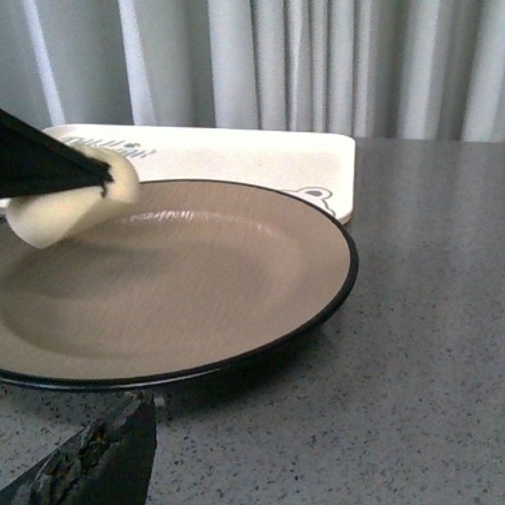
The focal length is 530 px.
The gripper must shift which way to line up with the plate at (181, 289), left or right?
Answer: left
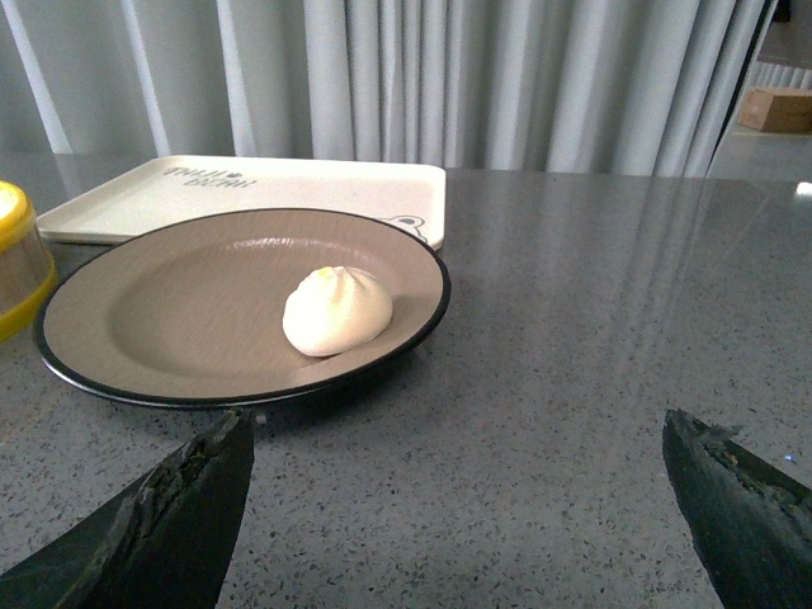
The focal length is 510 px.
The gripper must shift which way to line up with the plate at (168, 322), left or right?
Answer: left
